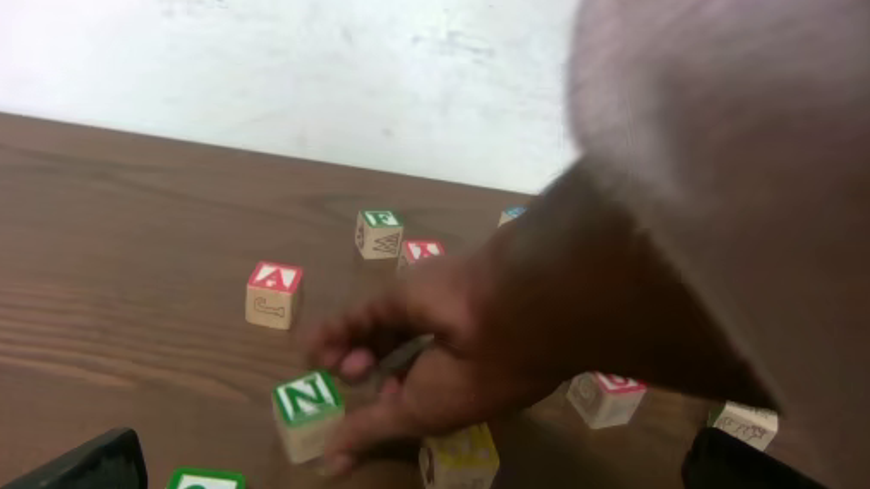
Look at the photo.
teleop here, will the cube near (275,278) fit between the pads at 1 cm open?
A. No
B. Yes
Answer:
A. No
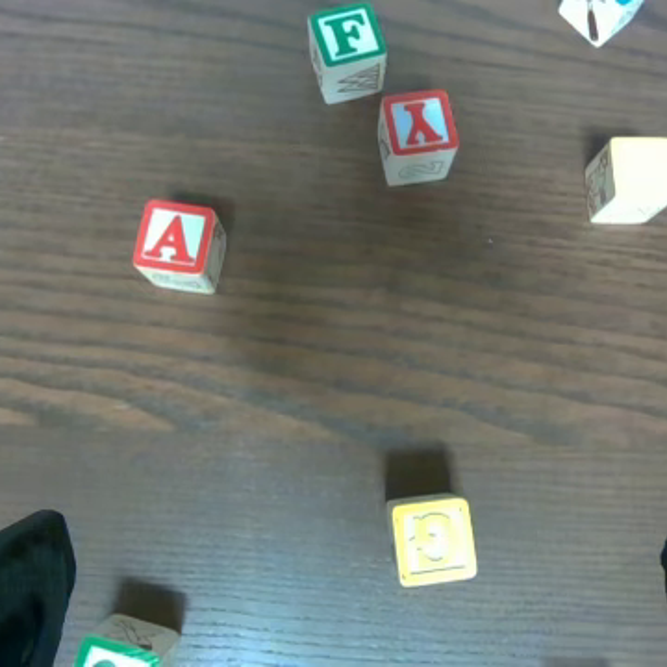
teleop here, will the yellow-faced cube near (427,519) fit between the pads at 5.4 cm open?
A. Yes
B. No
Answer:
A. Yes
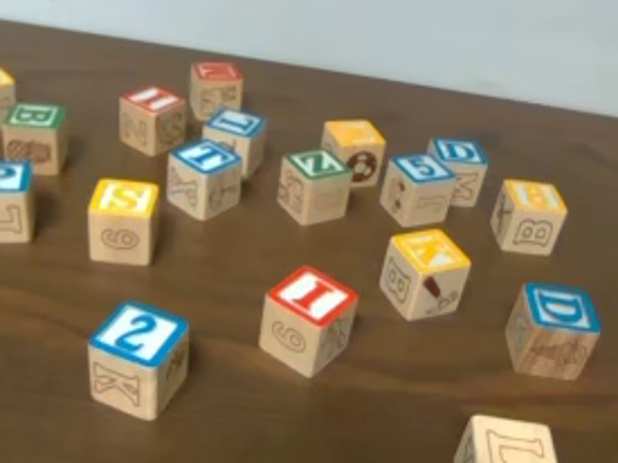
teleop here, will the block near (142,340) fit between the pads at 7.8 cm open?
A. Yes
B. No
Answer:
A. Yes
